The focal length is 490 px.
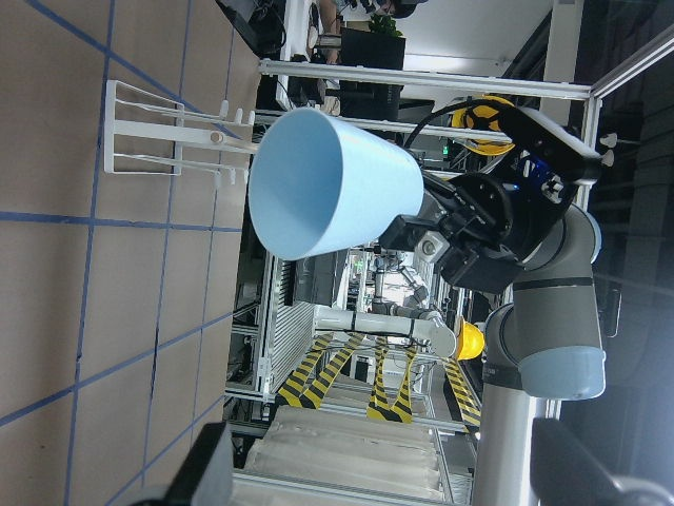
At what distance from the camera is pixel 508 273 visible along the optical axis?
323 millimetres

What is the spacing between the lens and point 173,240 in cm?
96.7

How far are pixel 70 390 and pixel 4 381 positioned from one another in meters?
0.136

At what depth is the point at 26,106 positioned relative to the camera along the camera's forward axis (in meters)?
0.551

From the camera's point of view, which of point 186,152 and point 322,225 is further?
point 186,152

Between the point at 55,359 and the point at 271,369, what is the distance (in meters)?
1.409

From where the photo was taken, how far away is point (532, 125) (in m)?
0.366

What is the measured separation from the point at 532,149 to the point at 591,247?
141 millimetres

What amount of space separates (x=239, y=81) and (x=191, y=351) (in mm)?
676

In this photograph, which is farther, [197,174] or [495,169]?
[197,174]

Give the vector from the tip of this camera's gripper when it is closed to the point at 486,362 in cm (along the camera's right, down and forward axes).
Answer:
(16.5, 7.3, 43.4)

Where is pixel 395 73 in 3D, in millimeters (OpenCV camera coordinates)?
(153, -501, 1348)

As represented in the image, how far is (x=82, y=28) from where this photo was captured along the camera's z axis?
62.7 centimetres

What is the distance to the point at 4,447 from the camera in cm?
58.1

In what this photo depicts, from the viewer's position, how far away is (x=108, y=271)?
75.7cm

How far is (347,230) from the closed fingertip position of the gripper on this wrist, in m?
0.107

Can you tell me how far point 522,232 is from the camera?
369mm

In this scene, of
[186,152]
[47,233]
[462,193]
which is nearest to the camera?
[462,193]

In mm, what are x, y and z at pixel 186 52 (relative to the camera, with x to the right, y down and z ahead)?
(-292, -386, 930)

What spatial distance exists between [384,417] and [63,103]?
173.9 centimetres

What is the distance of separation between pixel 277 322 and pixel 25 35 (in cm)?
162.5

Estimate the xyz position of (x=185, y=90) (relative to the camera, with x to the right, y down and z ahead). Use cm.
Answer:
(-29.8, -31.9, 94.5)

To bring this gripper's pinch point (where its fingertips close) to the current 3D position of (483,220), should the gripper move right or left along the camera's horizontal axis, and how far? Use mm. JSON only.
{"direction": "right", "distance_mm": 91}

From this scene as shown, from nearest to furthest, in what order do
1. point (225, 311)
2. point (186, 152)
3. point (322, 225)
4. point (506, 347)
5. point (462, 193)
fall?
point (322, 225), point (462, 193), point (506, 347), point (186, 152), point (225, 311)

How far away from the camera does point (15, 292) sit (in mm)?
570

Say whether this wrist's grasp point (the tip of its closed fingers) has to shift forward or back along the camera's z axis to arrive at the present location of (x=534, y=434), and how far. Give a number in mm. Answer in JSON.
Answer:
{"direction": "back", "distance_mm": 19}

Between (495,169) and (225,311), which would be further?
(225,311)
